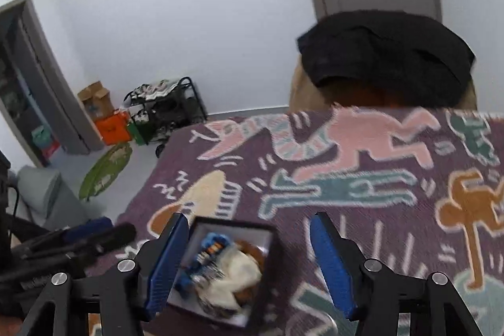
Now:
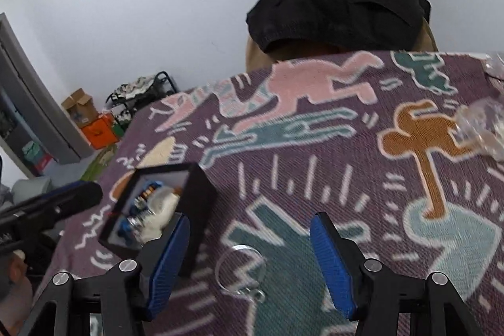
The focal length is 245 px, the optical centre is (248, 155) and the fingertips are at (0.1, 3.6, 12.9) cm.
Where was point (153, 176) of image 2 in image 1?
[215, 227]
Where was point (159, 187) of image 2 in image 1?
[228, 245]
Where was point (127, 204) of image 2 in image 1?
[186, 256]
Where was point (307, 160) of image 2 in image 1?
[374, 225]
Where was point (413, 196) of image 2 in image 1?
[461, 268]
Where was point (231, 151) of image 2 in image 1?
[294, 203]
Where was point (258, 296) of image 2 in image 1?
out of view
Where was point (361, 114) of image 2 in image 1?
[420, 179]
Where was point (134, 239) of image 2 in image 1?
[195, 295]
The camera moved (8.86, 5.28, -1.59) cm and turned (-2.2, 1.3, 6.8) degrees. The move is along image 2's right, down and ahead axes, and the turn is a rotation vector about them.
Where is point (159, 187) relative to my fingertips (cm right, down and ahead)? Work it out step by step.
Same point in image 1: (228, 245)
Lens distortion: small
With the camera's turn undone = (228, 245) rotated by (2.2, -1.3, -6.8) degrees = (233, 237)
Shift in x = 233 - 159 = 74 px
Pixels from centre = 233 - 248 = -15 px
Depth = (focal length * move right - pixels from centre * move ahead) / shift = (245 * 8.86 - (-15) * (-1.59)) / 74 = (2170.7 - 23.85) / 74 = 2146.85 / 74 = 29.0 cm
Right of the camera ≈ -11.1 cm
Down from the camera ≈ 4.0 cm
From the fingertips = (right, down, depth) - fingertips = (-11.1, 4.0, 29.0) - (0.1, 3.6, 12.9) = (-11.2, 0.4, 16.1) cm
If I closed now, would that point be between the fingertips? no
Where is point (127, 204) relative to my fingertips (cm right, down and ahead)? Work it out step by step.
Same point in image 1: (186, 256)
Lens distortion: too large to triangulate
Depth by eye ≈ 28.2 cm
Right of the camera ≈ -15.5 cm
Down from the camera ≈ 6.2 cm
From the fingertips = (right, down, depth) - fingertips = (-15.5, 6.2, 28.2) - (0.1, 3.6, 12.9) = (-15.6, 2.6, 15.3) cm
If I closed now, would that point be between the fingertips? no
